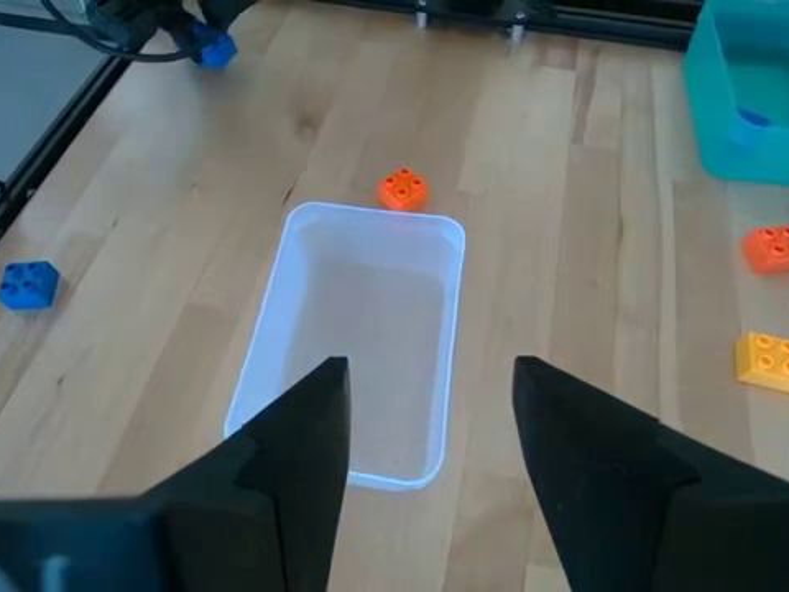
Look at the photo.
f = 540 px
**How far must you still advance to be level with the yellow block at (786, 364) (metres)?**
0.235

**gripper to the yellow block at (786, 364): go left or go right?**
right

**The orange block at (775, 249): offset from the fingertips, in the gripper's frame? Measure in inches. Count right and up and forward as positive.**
(11.6, -2.3, 12.2)

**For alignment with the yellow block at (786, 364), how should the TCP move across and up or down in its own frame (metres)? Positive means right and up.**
(0.267, -0.119)

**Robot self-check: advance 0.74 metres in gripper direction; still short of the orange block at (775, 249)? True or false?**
False.

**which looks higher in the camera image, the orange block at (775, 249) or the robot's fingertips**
The orange block at (775, 249).

